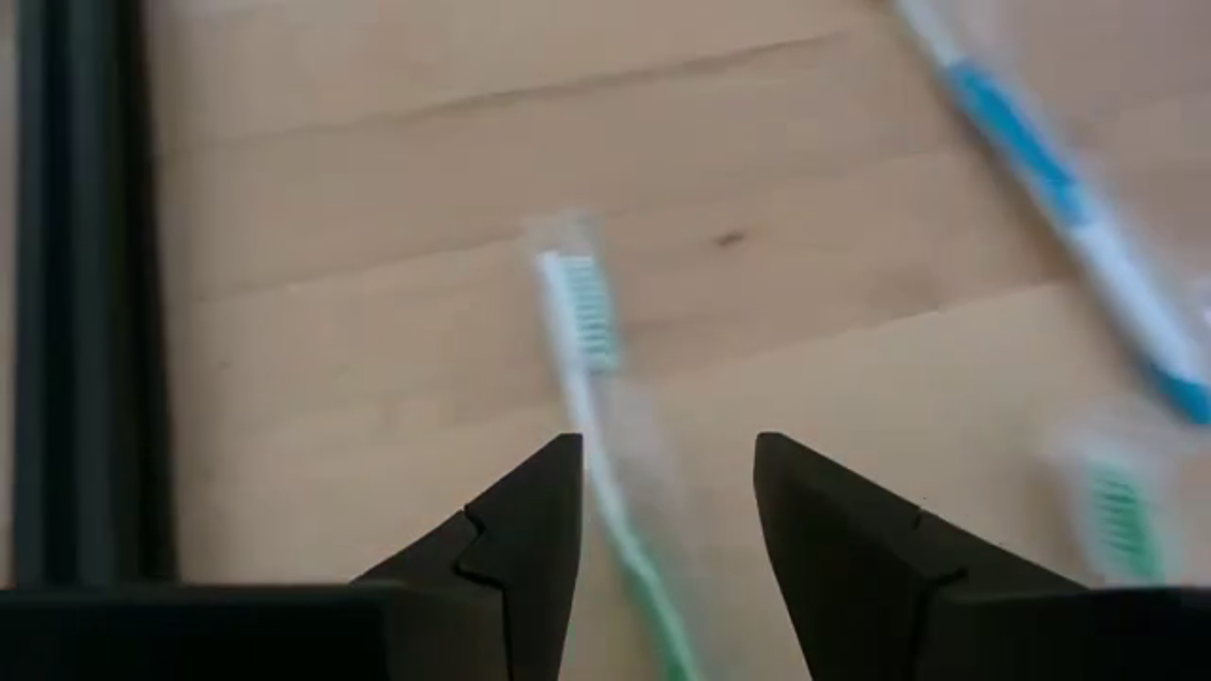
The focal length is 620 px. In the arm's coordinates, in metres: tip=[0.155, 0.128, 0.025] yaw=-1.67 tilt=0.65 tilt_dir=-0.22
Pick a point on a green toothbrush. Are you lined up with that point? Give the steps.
Green toothbrush: pixel (589, 360)
Spot straight below the gripper: (643, 470)
Offset right in the picture ≈ -0.013 m
Offset up in the picture ≈ 0.026 m
Picture right, in the arm's axes = (cos(yaw), sin(yaw)) = (cos(-1.67), sin(-1.67)) = (-0.099, -0.995)
Picture up, in the arm's axes = (-sin(yaw), cos(yaw)) = (0.995, -0.099)
Move = offset right · picture right + offset up · picture up = -0.013 · (-0.099, -0.995) + 0.026 · (0.995, -0.099) = (0.027, 0.010) m
Goal = tip + move = (0.155, 0.128) + (0.027, 0.010) = (0.182, 0.138) m
Length of the move = √(0.027² + 0.010²) = 0.029 m
Lined up (within 0.02 m)? 0.029 ≥ 0.02, so no
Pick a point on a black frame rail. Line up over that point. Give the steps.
Black frame rail: pixel (86, 284)
Spot straight below the gripper: (643, 470)
Offset right in the picture ≈ -0.124 m
Offset up in the picture ≈ 0.039 m
Picture right, in the arm's axes = (cos(yaw), sin(yaw)) = (cos(-1.67), sin(-1.67)) = (-0.099, -0.995)
Picture up, in the arm's axes = (-sin(yaw), cos(yaw)) = (0.995, -0.099)
Move = offset right · picture right + offset up · picture up = -0.124 · (-0.099, -0.995) + 0.039 · (0.995, -0.099) = (0.051, 0.120) m
Goal = tip + move = (0.155, 0.128) + (0.051, 0.120) = (0.206, 0.248) m
Length of the move = √(0.051² + 0.120²) = 0.130 m
Already lined up (within 0.02 m)? 0.130 ≥ 0.02, so no
